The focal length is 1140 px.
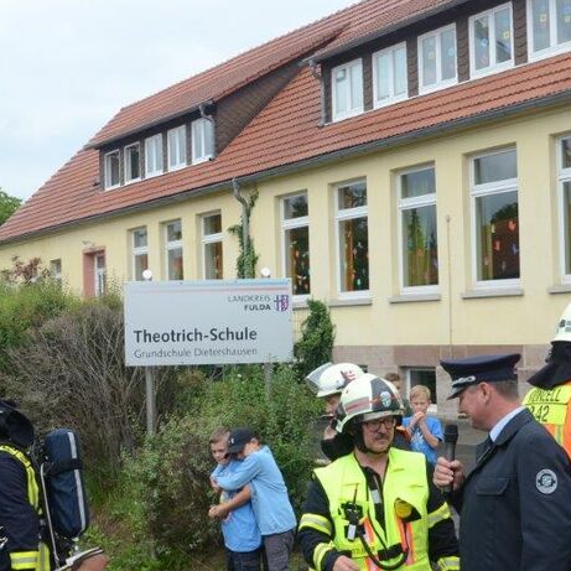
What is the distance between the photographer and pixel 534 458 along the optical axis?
4.33m

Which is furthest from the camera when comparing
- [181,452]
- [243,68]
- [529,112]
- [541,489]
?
[243,68]

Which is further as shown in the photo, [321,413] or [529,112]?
[529,112]

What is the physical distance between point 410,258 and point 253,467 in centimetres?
1240

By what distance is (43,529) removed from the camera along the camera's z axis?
5.93 m

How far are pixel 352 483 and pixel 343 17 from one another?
23.8 metres

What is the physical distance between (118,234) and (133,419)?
16739 mm

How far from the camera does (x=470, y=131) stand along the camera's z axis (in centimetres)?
1843

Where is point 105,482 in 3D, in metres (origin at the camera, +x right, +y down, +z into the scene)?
(-2.06, 2.26, 13.03)

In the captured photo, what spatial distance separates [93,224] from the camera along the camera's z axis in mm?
30645

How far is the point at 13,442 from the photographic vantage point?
5939 millimetres

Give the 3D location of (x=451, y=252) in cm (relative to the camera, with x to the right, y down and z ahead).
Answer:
(272, -55, 1882)

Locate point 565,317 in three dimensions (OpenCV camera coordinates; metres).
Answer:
(1.25, 0.14, 5.15)

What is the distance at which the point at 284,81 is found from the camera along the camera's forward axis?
88.5ft

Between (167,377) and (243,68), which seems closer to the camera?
(167,377)

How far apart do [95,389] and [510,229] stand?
7785 millimetres

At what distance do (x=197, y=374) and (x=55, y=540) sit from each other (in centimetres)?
731

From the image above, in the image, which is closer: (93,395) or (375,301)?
(93,395)

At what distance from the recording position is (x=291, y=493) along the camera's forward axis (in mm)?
10055

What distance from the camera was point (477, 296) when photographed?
59.9ft

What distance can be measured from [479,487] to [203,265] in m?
21.8

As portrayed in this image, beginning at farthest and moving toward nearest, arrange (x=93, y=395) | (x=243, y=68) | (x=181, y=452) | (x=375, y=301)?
(x=243, y=68) > (x=375, y=301) > (x=93, y=395) > (x=181, y=452)

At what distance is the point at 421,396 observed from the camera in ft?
34.7
